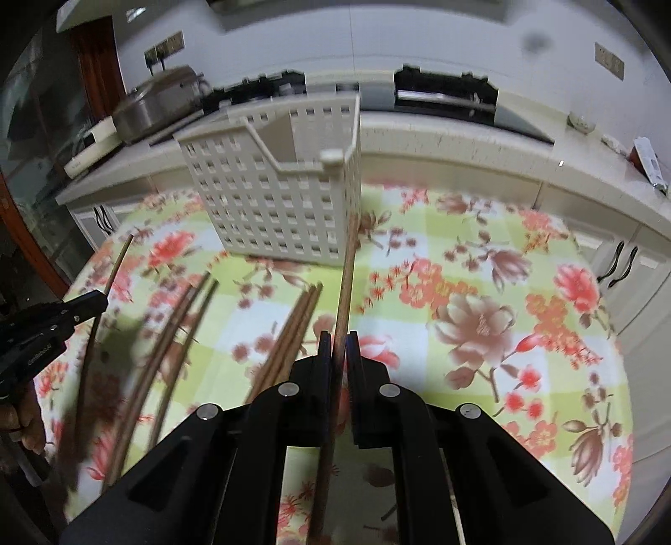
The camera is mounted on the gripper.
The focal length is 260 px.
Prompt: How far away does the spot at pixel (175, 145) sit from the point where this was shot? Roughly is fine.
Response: 359 mm

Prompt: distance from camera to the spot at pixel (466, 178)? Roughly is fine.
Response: 308 mm

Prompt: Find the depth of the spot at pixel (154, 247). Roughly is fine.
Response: 312 mm

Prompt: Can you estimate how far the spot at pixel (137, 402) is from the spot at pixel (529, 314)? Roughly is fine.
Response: 373 mm

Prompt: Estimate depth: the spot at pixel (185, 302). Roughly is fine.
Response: 236 mm

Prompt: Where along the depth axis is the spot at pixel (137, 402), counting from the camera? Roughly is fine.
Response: 161 mm

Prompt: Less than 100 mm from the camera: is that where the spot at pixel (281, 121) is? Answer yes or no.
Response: no

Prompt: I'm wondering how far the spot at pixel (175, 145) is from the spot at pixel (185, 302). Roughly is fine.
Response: 327 mm

